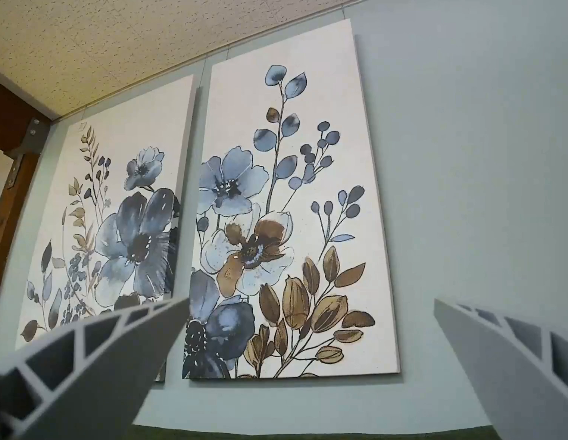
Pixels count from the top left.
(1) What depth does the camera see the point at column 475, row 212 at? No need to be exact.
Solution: around 89 cm
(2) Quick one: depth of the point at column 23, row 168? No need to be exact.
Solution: around 193 cm
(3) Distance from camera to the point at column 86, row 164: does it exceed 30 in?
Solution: yes
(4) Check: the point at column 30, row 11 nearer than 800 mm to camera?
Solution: no
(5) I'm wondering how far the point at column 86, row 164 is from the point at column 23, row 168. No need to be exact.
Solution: around 61 cm
